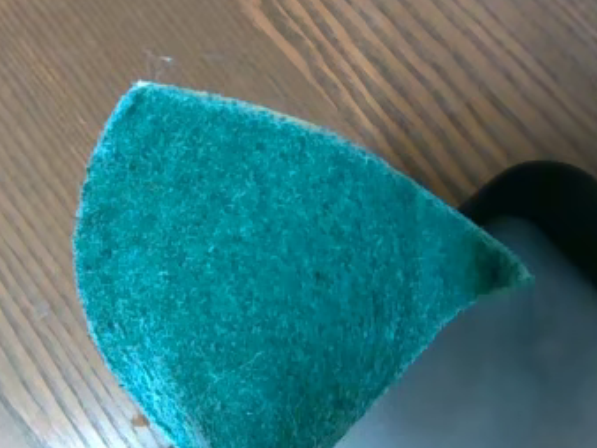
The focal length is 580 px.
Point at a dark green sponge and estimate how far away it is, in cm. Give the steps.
Pixel: (278, 267)
Endpoints: (106, 126), (379, 395)
Span in the image = √((379 − 106)² + (395 − 126)²) = 383 px
Actual span ≈ 6.0 cm
Distance from the camera = focal length × actual span / span in the image = 580 × 6.0 / 383 = 9.1 cm
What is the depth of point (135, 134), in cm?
9.0
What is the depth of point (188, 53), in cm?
25.5
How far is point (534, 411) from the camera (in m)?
0.220
